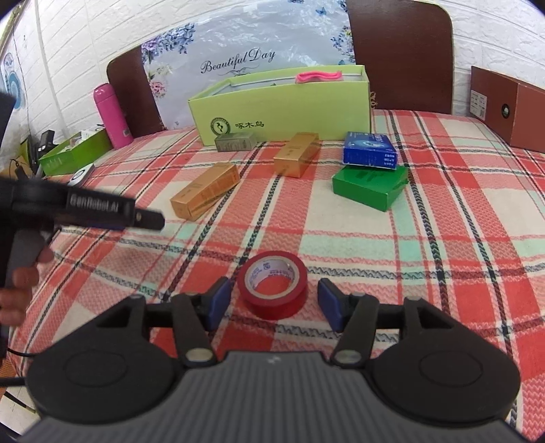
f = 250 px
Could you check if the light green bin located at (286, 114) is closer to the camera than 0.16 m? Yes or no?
No
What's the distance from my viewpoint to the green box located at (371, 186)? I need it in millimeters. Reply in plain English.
The camera sees the green box located at (371, 186) at a depth of 219 mm.
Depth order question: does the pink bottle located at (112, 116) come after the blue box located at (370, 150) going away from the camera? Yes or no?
Yes
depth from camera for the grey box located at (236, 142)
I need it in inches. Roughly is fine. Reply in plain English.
The camera is separated from the grey box located at (236, 142) by 14 in.
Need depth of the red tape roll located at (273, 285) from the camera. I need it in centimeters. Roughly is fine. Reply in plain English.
The red tape roll located at (273, 285) appears at a camera distance of 15 cm.
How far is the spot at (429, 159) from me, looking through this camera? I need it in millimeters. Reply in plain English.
The depth of the spot at (429, 159) is 272 mm.
